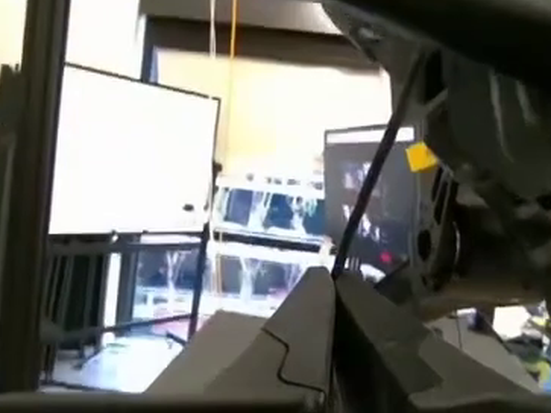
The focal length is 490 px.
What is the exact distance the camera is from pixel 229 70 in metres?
3.17

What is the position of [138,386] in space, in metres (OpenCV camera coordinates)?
(-0.785, 1.035, 2.831)

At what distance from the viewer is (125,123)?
2.69 metres

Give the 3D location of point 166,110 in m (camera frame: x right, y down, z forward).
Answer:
(-0.628, -0.556, 2.838)

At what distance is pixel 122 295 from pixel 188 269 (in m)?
0.46

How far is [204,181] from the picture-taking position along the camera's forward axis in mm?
3084

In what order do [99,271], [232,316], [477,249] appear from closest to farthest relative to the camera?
[477,249] < [232,316] < [99,271]

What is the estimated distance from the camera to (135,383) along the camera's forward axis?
9.421 feet

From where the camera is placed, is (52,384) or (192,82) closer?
(52,384)

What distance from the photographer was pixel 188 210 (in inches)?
120.05

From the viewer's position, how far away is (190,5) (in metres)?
3.13

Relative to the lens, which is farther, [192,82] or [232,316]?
[192,82]

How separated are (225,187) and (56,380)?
1.51 metres

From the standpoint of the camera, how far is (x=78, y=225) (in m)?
2.60

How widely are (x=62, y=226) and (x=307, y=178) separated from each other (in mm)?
1502

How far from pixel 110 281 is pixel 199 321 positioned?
0.65 m

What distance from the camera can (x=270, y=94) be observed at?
10.406 ft
